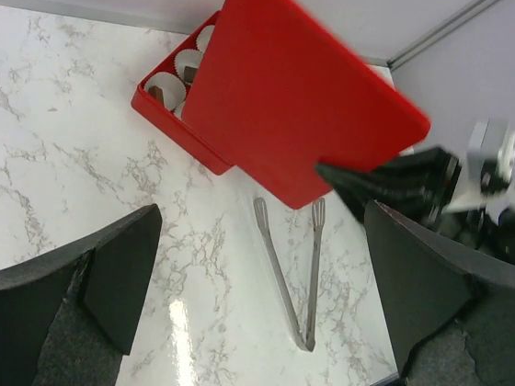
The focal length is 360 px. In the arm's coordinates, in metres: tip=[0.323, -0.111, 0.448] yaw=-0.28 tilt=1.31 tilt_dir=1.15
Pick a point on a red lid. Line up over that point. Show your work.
Red lid: pixel (296, 101)
Where the gripper would land: (117, 285)
Offset right in the picture ≈ 0.095 m
Offset up in the picture ≈ 0.146 m
Picture right, in the arm's axes = (cos(yaw), sin(yaw)) = (cos(-0.28), sin(-0.28)) = (0.961, -0.276)
Picture up, in the arm's axes = (-sin(yaw), cos(yaw)) = (0.276, 0.961)
Move = offset right × picture right + offset up × picture up = 0.095 × (0.961, -0.276) + 0.146 × (0.276, 0.961) = (0.132, 0.114) m
New position = tip + move = (0.323, -0.111) + (0.132, 0.114) = (0.455, 0.003) m
Distance to move = √(0.132² + 0.114²) = 0.174 m
Lined up already (within 0.02 m)? 0.174 ≥ 0.02, so no
